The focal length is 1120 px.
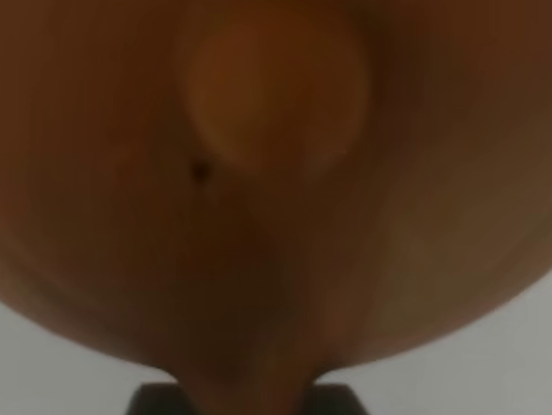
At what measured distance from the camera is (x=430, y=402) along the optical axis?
337 mm

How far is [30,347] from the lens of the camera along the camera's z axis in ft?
1.049

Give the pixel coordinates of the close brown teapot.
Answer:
[247,13]

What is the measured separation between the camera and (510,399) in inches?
13.41

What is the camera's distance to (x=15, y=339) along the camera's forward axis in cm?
31.8

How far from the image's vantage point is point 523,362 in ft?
1.109
